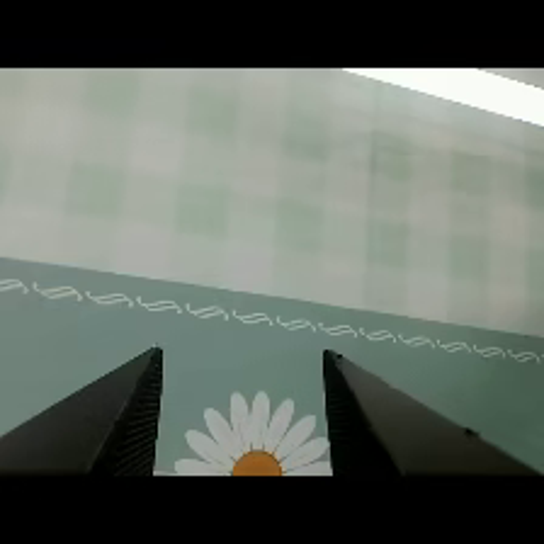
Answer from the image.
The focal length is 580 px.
Operator: What's the length of the vector from the point at (176, 397) to the point at (163, 457) in inches?
Robot: 1.6 inches
Operator: Please report the distance between the lens and the point at (20, 144). Use inches.
Robot: 16.1 inches
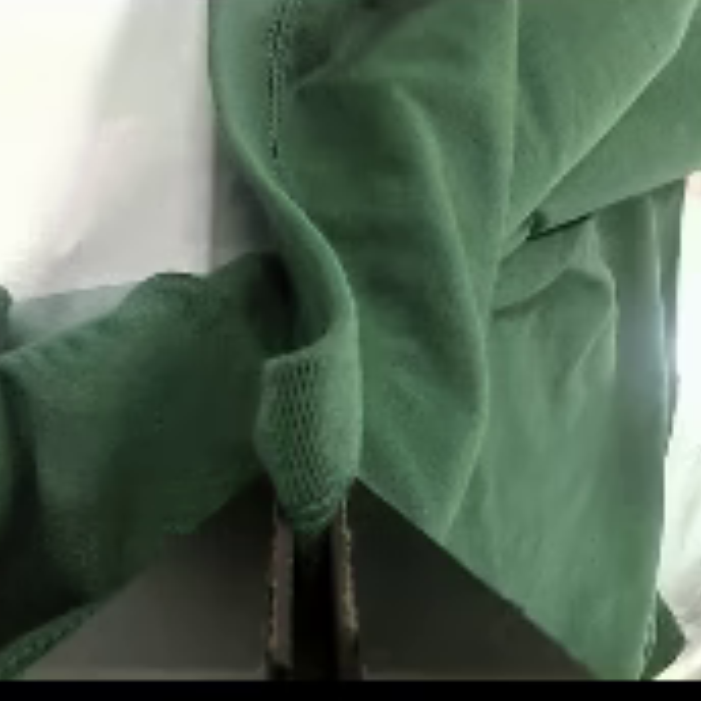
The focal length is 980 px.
Operator: What's the length of the vector from the point at (22, 140) to the point at (201, 91) in inches?
Robot: 1.9 inches
Operator: Please report the distance between the lens and the point at (201, 209). Use inches.
Robot: 9.9 inches
